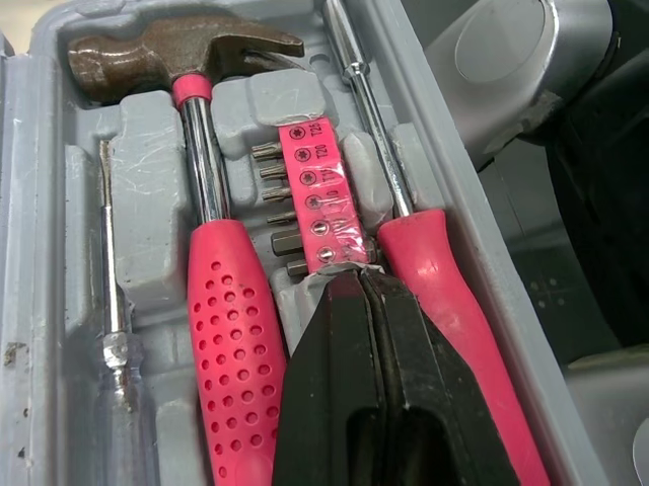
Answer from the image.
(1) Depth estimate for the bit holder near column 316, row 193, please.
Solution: 4.3 inches.
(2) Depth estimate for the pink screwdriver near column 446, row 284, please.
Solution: 3.8 inches.
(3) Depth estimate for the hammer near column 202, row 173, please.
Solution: 4.5 inches.
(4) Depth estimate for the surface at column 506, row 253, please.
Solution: 4.0 inches.
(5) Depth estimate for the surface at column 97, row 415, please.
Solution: 3.6 inches.
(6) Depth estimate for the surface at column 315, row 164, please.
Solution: 4.4 inches.
